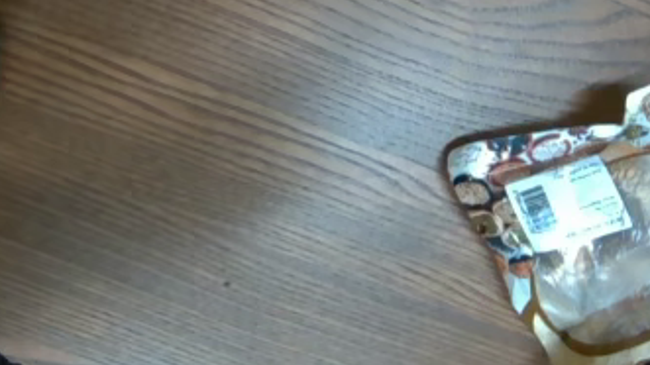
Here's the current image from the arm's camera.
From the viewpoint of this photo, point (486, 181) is 0.352 m away.
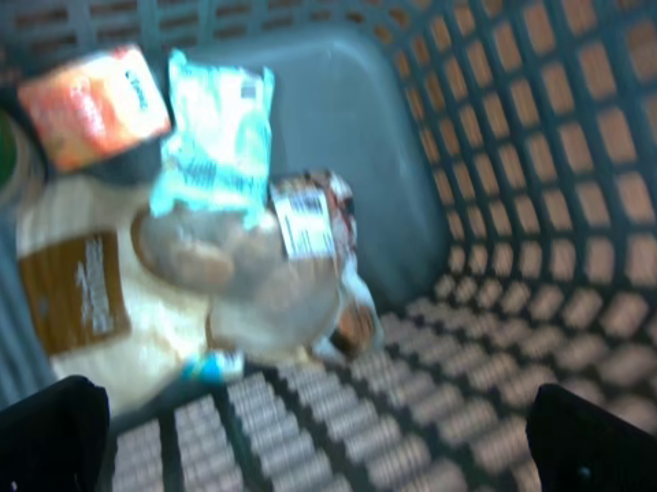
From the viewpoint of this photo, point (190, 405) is 0.297 m away.
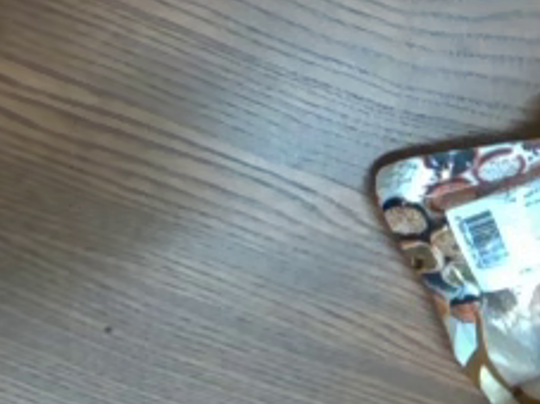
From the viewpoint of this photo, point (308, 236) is 0.355 m away.
